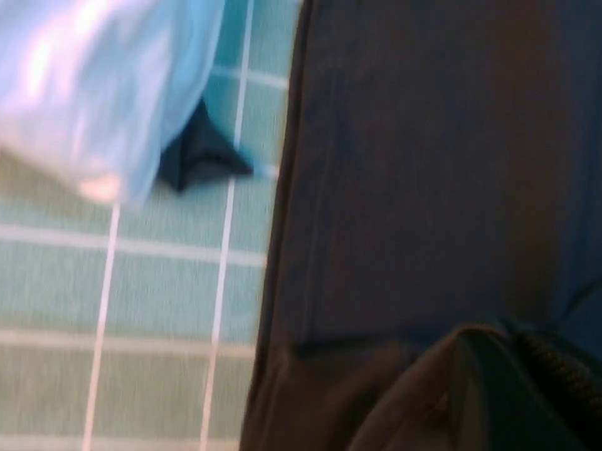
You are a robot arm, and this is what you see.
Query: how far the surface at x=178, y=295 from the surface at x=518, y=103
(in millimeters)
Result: 186
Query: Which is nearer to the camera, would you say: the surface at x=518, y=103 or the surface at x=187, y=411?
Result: surface at x=187, y=411
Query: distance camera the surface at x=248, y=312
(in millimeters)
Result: 245
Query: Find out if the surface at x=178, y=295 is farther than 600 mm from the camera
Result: no
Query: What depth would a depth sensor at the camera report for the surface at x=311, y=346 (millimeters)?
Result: 249
